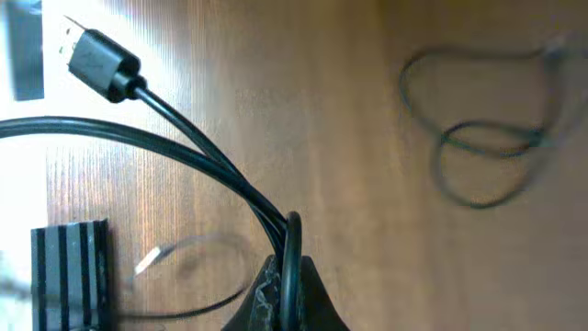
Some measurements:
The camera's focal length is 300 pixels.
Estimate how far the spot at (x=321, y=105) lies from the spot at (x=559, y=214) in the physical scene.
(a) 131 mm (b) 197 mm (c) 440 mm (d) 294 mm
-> d
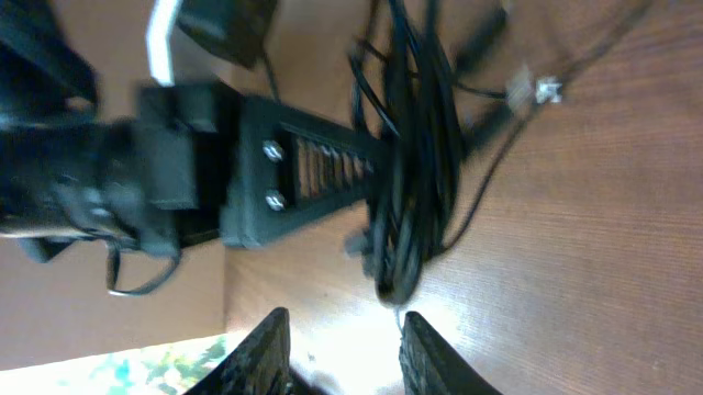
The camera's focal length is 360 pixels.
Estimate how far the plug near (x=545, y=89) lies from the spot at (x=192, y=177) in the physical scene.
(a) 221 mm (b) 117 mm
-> a
